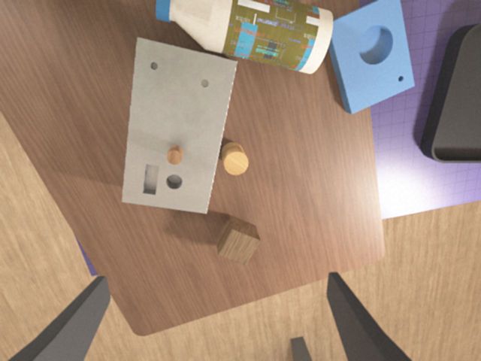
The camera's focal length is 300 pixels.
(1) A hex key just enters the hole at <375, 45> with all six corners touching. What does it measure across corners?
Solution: Approx. 4 centimeters.
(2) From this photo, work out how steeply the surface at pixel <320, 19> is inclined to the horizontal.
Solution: Approx. 35°.
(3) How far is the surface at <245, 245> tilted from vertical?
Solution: Approx. 90°.
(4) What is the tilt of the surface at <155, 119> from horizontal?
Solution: Approx. 0°.
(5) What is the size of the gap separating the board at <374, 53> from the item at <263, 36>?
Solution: Approx. 1 centimeter.
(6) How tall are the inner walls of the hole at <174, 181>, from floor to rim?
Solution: Approx. 2 centimeters.
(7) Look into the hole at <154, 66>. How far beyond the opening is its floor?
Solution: Approx. 1 centimeter.
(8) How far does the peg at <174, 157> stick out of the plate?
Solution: Approx. 2 centimeters.
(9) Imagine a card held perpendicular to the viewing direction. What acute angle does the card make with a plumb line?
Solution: Approx. 67°.
